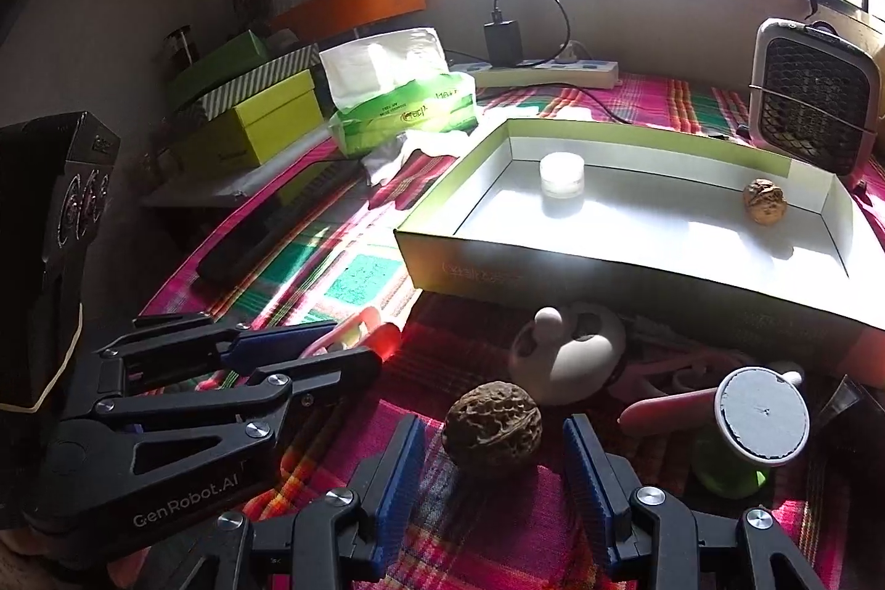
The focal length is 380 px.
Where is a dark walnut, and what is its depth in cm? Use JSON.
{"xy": [493, 428], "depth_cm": 10.9}
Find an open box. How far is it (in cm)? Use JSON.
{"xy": [648, 279], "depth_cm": 12.6}
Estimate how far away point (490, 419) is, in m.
0.110
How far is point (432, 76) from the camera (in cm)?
31.6
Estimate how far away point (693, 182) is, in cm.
21.7
